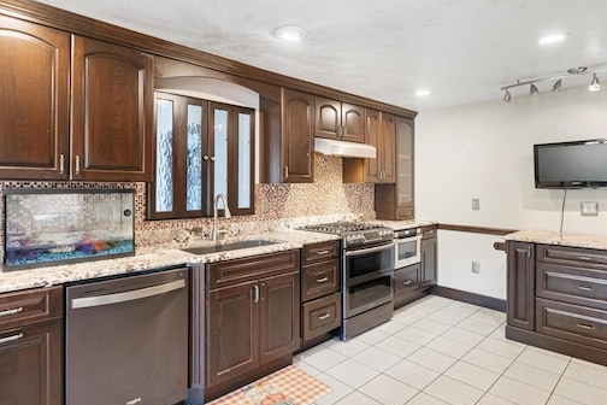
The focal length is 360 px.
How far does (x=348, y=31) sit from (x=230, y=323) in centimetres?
201

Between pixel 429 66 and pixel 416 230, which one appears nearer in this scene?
pixel 429 66

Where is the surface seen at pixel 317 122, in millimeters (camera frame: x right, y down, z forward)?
(134, -776, 3406)

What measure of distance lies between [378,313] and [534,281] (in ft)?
4.54

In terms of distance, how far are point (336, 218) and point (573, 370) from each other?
2394mm

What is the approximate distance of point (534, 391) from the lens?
244 centimetres

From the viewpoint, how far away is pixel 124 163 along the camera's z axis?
7.19ft

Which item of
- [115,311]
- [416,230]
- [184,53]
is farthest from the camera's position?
[416,230]

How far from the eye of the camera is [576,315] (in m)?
2.91

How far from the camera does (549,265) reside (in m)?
3.01

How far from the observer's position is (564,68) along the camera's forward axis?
2802mm

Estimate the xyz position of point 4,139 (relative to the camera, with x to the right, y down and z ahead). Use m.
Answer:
(-1.52, -0.32, 1.81)

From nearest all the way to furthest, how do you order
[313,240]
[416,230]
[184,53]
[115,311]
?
[115,311] → [184,53] → [313,240] → [416,230]

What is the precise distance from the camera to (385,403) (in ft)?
7.56

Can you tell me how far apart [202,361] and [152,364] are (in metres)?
0.31

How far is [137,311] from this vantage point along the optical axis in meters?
2.01

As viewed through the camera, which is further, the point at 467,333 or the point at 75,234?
the point at 467,333

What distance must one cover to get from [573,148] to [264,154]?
9.44 feet

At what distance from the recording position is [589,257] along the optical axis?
2823mm

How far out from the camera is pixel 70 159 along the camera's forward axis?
2.01 m

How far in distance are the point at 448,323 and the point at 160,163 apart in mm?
3060

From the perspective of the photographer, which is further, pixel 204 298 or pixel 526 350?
pixel 526 350

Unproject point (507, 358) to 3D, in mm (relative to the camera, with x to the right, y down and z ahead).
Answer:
(1632, 1241, 2889)
